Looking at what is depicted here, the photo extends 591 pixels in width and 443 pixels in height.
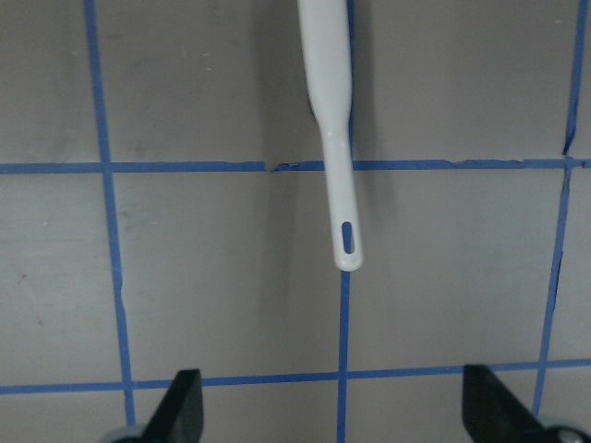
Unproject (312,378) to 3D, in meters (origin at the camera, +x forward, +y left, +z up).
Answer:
(0.487, -0.018, -0.177)

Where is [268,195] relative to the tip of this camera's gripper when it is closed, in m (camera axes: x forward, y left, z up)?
(0.276, 0.041, 0.086)

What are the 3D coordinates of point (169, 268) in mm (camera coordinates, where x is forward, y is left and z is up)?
(444, 132, -47)

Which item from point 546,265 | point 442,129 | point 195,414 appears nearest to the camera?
point 195,414

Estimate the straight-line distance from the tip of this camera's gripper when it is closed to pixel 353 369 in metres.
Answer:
0.351

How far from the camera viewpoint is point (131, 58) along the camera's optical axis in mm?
397

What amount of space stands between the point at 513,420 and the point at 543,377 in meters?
0.487

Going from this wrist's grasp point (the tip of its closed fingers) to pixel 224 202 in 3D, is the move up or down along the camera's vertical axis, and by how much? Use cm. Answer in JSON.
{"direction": "up", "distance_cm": 7.9}

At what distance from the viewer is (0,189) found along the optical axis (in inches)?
16.24

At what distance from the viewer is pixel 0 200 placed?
16.33 inches

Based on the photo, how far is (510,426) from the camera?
4.44 inches

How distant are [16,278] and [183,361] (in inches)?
7.48

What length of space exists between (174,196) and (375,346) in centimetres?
27.5

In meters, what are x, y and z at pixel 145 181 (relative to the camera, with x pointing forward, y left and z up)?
(0.422, 0.149, 0.041)

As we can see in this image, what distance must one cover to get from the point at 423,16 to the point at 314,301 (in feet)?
1.005

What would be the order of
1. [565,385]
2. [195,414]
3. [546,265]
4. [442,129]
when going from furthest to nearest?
[565,385] > [546,265] > [442,129] > [195,414]

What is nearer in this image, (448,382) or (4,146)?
(4,146)

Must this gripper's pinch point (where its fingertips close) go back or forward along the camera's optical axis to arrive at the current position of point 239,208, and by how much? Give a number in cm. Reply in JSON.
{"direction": "forward", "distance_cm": 27.6}

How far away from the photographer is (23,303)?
0.439m

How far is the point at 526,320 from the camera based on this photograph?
1.620 ft

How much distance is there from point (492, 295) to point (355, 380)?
182 millimetres

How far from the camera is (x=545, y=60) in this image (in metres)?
0.429

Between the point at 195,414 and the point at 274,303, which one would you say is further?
the point at 274,303

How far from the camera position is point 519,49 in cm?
42.4

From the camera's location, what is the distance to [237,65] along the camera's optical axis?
40.6cm

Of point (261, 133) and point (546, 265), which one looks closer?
point (261, 133)

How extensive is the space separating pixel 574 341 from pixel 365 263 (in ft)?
0.910
